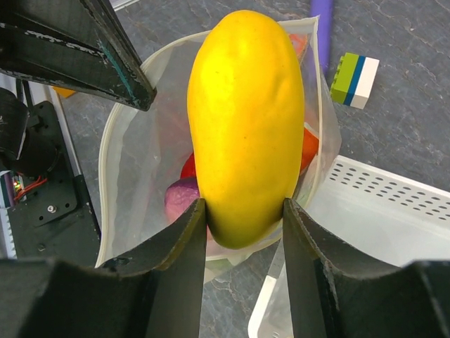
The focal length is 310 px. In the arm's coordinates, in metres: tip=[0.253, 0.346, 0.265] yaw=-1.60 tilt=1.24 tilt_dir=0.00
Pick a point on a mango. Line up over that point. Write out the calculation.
Mango: at (247, 120)
Spot straight below the gripper: (246, 204)
Offset right in the picture ≈ 0.004 m
Offset up in the picture ≈ 0.029 m
Picture right, in the arm's axes = (cos(yaw), sin(yaw)) = (cos(-1.60), sin(-1.60)) = (-0.029, -1.000)
Picture up, in the arm's axes = (-sin(yaw), cos(yaw)) = (1.000, -0.029)
Move = offset right · picture right + offset up · picture up = 0.004 · (-0.029, -1.000) + 0.029 · (1.000, -0.029) = (0.029, -0.005) m
Goal = tip + move = (0.253, 0.346) + (0.029, -0.005) = (0.282, 0.341) m
Distance to move = √(0.029² + (-0.005)²) = 0.029 m
Lined up already (within 0.02 m)? 0.029 ≥ 0.02, so no
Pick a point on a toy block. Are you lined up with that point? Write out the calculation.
Toy block: at (354, 77)
Spot straight below the gripper: (246, 204)
Offset right in the picture ≈ 0.126 m
Offset up in the picture ≈ 0.226 m
Picture right, in the arm's axes = (cos(yaw), sin(yaw)) = (cos(-1.60), sin(-1.60)) = (-0.029, -1.000)
Picture up, in the arm's axes = (-sin(yaw), cos(yaw)) = (1.000, -0.029)
Move = offset right · picture right + offset up · picture up = 0.126 · (-0.029, -1.000) + 0.226 · (1.000, -0.029) = (0.222, -0.133) m
Goal = tip + move = (0.253, 0.346) + (0.222, -0.133) = (0.475, 0.213) m
Distance to move = √(0.222² + (-0.133)²) = 0.259 m
Lined up (within 0.02 m)? 0.259 ≥ 0.02, so no
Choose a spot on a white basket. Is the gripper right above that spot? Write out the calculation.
White basket: at (431, 211)
Spot straight below the gripper: (246, 204)
Offset right in the picture ≈ 0.193 m
Offset up in the picture ≈ 0.040 m (measured parallel to the ground, though from here the point appears below the landing spot)
Picture right, in the arm's axes = (cos(yaw), sin(yaw)) = (cos(-1.60), sin(-1.60)) = (-0.029, -1.000)
Picture up, in the arm's axes = (-sin(yaw), cos(yaw)) = (1.000, -0.029)
Move = offset right · picture right + offset up · picture up = 0.193 · (-0.029, -1.000) + 0.040 · (1.000, -0.029) = (0.034, -0.194) m
Goal = tip + move = (0.253, 0.346) + (0.034, -0.194) = (0.287, 0.152) m
Distance to move = √(0.034² + (-0.194)²) = 0.197 m
Lined up (within 0.02 m)? 0.197 ≥ 0.02, so no
